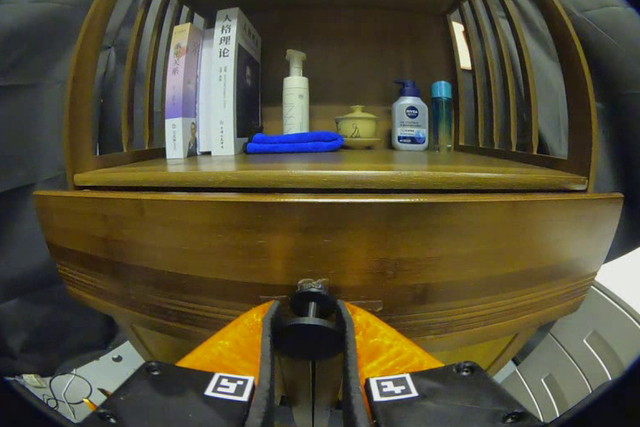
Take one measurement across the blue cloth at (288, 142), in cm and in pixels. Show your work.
Real size ~ 13.1 cm
Edges: (248, 143), (342, 142)
Size in pixels = sqrt((342 - 248)**2 + (143 - 142)**2) = 94 px
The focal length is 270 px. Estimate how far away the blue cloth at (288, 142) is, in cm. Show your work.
Distance = focal length * real size / size in pixels = 270 * 13.1 / 94 = 37.6 cm
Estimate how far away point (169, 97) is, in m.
0.31
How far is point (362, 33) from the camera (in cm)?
44.5
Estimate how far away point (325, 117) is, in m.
0.50
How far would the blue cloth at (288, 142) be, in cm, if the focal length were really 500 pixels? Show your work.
Distance = focal length * real size / size in pixels = 500 * 13.1 / 94 = 69.7 cm
